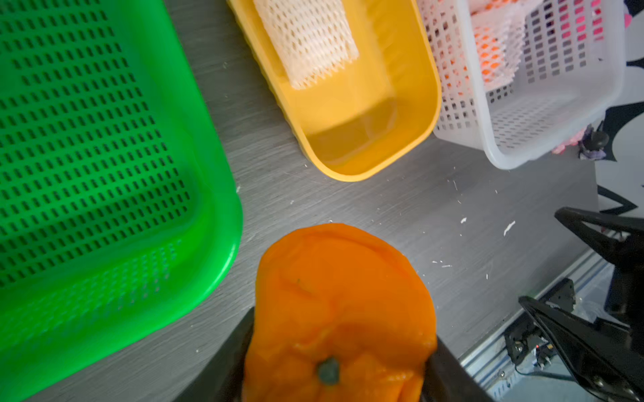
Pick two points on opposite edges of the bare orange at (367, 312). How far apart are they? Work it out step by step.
True size ~ 5.3 cm
Endpoints: (256, 312), (435, 312)
Size in the image = 435 - 256 = 179 px
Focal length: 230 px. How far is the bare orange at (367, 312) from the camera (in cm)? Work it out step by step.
Depth = focal length * true size / size in the image = 230 * 5.3 / 179 = 6.8 cm
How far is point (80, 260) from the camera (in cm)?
19.4
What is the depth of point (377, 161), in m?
0.222
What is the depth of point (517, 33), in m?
0.233
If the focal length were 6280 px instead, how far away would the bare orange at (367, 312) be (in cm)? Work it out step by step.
Depth = focal length * true size / size in the image = 6280 * 5.3 / 179 = 185.9 cm
